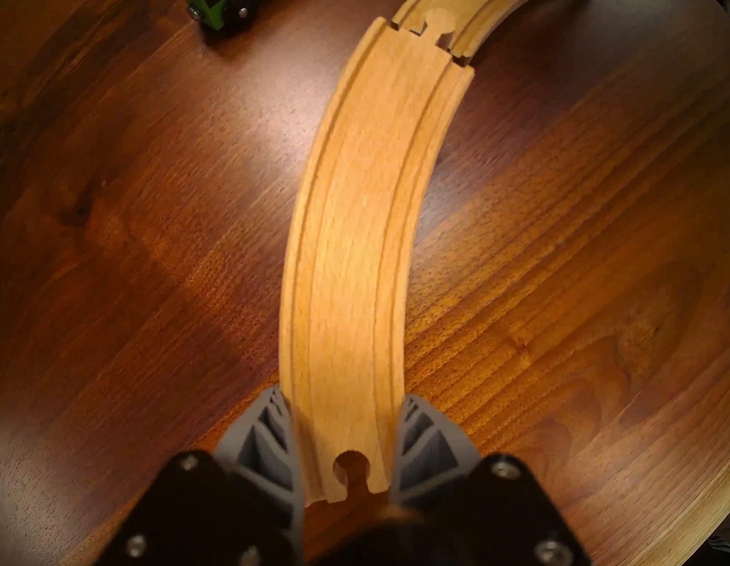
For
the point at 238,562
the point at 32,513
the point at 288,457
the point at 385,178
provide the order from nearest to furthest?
the point at 238,562
the point at 288,457
the point at 385,178
the point at 32,513

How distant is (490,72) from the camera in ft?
0.53

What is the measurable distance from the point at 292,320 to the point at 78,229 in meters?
0.14

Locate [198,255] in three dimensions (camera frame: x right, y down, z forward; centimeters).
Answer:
(-7.7, -1.3, 15.6)

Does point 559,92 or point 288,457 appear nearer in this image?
point 288,457

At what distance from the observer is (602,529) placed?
15.2 centimetres

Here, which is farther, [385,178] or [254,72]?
[254,72]

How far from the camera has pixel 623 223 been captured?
158mm

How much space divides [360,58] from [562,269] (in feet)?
0.40

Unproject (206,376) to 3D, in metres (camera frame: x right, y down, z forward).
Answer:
(-0.073, 0.043, 0.154)

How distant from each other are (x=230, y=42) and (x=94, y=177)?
9.6cm

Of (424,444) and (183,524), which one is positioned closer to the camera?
(183,524)

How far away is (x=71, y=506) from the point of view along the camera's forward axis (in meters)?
0.15

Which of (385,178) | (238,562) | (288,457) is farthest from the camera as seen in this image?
(385,178)

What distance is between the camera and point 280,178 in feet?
0.52

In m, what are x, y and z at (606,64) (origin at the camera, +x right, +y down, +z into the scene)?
(0.126, -0.114, 0.162)

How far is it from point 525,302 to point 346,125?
108 mm

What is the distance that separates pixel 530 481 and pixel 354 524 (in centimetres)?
11.5

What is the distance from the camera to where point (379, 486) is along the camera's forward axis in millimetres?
116

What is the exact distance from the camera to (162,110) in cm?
15.9

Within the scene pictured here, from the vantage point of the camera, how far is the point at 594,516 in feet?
0.50

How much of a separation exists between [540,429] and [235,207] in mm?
175

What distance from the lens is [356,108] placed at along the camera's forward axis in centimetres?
11.1
